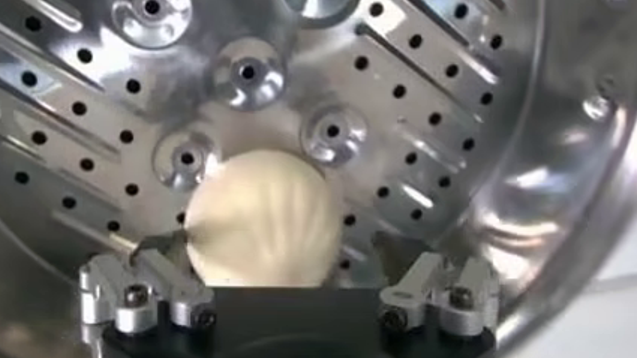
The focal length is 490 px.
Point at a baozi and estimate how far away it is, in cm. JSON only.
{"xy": [261, 222], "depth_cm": 23.7}
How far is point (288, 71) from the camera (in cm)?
23.0
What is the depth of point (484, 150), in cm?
25.3
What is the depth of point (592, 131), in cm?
20.4
